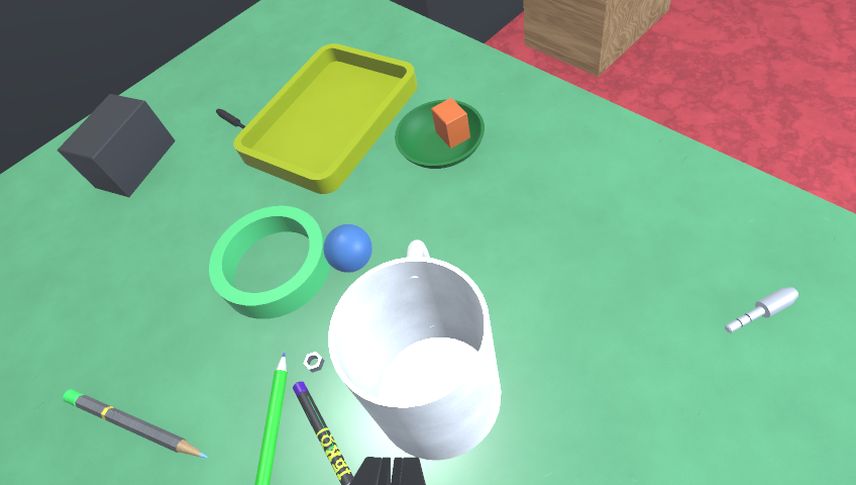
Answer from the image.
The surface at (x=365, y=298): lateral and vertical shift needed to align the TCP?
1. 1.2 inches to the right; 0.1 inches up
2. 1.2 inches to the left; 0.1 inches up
2.
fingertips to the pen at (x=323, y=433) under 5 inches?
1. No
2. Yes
1.
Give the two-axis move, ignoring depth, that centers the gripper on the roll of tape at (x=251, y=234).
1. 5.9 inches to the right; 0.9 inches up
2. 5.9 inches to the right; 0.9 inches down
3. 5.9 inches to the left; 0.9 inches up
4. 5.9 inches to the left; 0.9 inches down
3.
